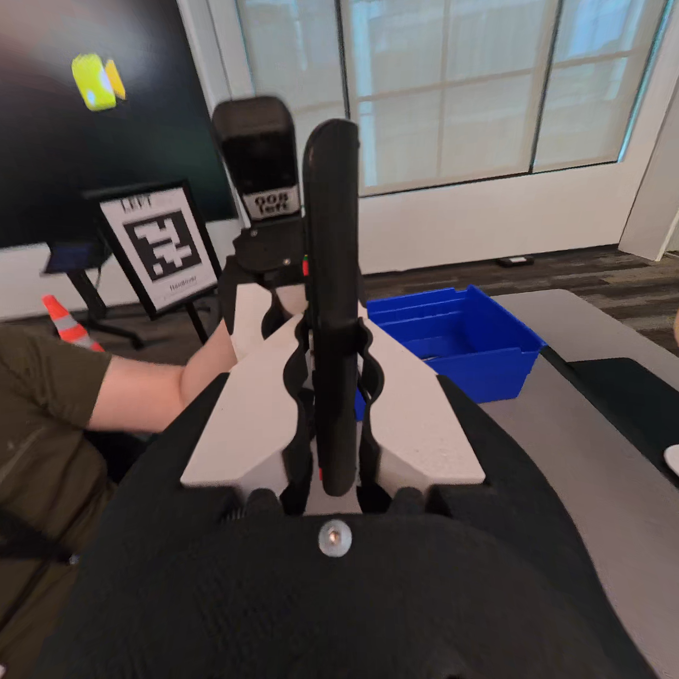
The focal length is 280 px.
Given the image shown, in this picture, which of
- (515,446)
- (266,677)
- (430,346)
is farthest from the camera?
(430,346)

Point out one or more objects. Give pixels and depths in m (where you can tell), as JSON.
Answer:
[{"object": "orange cone", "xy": [66, 323], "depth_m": 1.411}, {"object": "blue bin", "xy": [459, 349]}, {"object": "remote", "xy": [330, 220], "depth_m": 0.096}, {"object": "worktop", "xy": [551, 422], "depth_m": 0.381}]

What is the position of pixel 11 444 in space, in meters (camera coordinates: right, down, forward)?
(-0.366, 0.117, 0.318)

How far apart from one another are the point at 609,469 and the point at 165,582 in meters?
0.442

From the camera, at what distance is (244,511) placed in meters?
0.064

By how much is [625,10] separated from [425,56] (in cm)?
137.3

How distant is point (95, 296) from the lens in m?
1.657

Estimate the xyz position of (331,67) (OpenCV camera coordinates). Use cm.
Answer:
(-6.1, -209.6, 219.2)

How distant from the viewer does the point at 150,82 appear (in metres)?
1.064

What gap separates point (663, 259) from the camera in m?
2.436

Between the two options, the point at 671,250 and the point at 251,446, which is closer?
the point at 251,446

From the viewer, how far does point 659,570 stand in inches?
9.59

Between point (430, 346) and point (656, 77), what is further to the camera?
point (656, 77)

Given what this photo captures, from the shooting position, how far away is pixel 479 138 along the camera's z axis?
7.878 feet

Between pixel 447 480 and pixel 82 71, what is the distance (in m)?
1.726

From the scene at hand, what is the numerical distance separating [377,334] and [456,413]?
0.149 feet

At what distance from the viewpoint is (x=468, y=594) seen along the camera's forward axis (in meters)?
0.044

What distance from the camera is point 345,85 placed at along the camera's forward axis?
2.246 meters
